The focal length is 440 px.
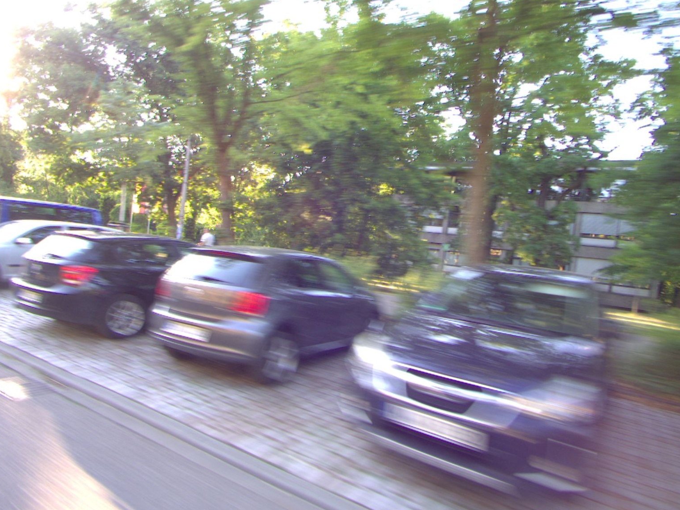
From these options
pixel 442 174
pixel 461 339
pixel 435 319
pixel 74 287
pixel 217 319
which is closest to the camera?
pixel 461 339

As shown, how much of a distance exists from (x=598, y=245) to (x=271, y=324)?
3963 cm

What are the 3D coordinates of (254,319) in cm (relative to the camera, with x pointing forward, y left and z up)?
(457, 88, -64)

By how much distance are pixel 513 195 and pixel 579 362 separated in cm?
2727

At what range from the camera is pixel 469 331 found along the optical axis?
3.43m

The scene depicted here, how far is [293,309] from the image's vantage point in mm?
5010

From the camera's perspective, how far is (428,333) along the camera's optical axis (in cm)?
341

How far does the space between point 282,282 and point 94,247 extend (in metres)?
2.81

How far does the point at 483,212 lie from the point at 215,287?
16.3 feet

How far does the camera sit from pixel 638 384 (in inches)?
231

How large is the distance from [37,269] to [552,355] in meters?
6.28

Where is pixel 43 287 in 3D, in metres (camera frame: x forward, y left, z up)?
(5.72, 3.77, -0.40)

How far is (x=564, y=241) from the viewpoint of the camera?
2688 cm

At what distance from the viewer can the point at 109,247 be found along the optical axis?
620 cm

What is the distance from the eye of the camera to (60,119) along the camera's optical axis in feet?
75.5

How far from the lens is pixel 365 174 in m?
16.8

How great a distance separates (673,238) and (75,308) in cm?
1446

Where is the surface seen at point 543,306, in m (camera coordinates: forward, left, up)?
(5.55, -2.61, -0.63)

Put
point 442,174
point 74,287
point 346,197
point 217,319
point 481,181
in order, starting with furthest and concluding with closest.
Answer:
1. point 346,197
2. point 442,174
3. point 481,181
4. point 74,287
5. point 217,319

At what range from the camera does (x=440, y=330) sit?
3433 mm

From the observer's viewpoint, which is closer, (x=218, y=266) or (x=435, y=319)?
(x=435, y=319)

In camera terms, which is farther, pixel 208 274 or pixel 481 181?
pixel 481 181
